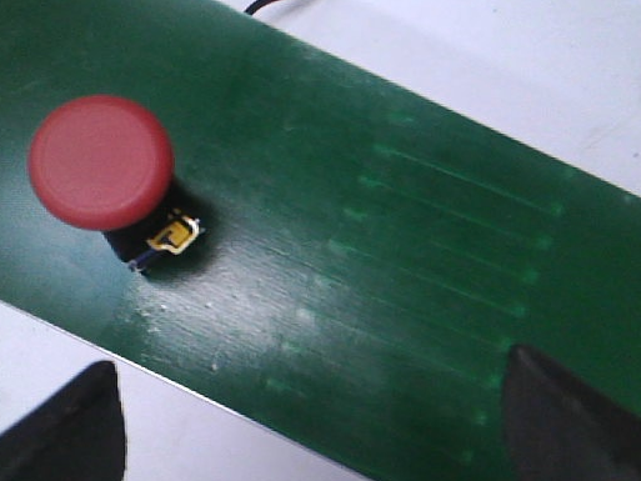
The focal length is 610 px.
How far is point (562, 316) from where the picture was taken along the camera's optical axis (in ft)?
0.80

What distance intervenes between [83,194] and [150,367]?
0.09 metres

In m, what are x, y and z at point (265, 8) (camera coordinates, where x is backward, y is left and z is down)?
(-0.329, 0.030, -0.125)

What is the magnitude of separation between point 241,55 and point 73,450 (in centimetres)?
19.0

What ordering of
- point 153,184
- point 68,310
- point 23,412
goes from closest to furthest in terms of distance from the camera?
point 153,184
point 68,310
point 23,412

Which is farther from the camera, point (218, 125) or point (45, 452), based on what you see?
point (218, 125)

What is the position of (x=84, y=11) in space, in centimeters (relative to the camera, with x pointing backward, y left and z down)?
(-24.8, 9.6, -9.2)

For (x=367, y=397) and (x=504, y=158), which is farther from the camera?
(x=504, y=158)

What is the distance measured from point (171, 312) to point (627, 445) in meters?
0.18

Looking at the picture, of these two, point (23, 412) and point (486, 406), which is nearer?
point (486, 406)

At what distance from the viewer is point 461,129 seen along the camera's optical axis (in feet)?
0.83

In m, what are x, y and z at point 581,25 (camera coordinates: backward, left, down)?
(-0.346, -0.145, -0.119)

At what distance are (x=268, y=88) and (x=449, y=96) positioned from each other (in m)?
0.12

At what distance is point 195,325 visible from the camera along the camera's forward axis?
229 mm

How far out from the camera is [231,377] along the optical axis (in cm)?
22.6

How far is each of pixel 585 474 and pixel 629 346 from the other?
17.5cm

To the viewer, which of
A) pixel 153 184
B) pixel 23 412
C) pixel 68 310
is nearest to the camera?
pixel 153 184

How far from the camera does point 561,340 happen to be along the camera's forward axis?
241mm

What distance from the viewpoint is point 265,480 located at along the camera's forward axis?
0.939 feet

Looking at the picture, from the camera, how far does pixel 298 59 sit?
252 millimetres

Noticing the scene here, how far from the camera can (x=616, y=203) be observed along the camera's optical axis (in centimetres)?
25.2

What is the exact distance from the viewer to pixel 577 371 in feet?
0.78

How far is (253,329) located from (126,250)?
54mm
